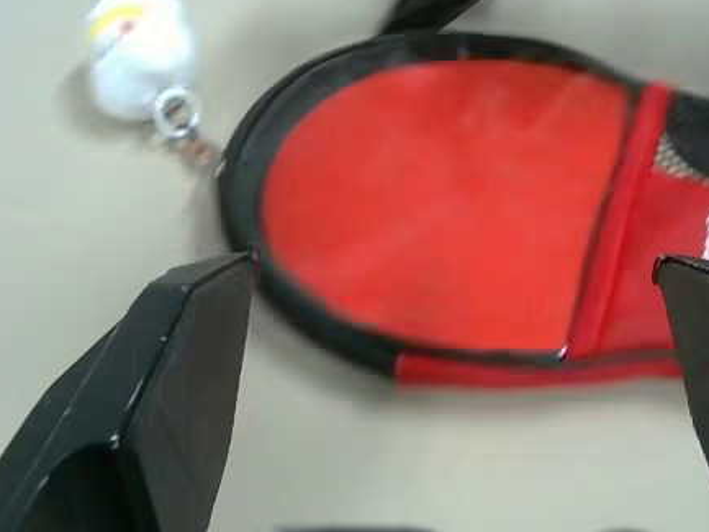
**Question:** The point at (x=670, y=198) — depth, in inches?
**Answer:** The point at (x=670, y=198) sits about 9.5 inches away.

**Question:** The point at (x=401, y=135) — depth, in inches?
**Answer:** The point at (x=401, y=135) sits about 10.8 inches away.

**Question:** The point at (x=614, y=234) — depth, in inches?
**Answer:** The point at (x=614, y=234) sits about 9.3 inches away.

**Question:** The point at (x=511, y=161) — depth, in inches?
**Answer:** The point at (x=511, y=161) sits about 10.3 inches away.

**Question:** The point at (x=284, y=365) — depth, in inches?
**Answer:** The point at (x=284, y=365) sits about 9.1 inches away.

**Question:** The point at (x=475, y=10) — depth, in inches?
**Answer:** The point at (x=475, y=10) sits about 12.6 inches away.

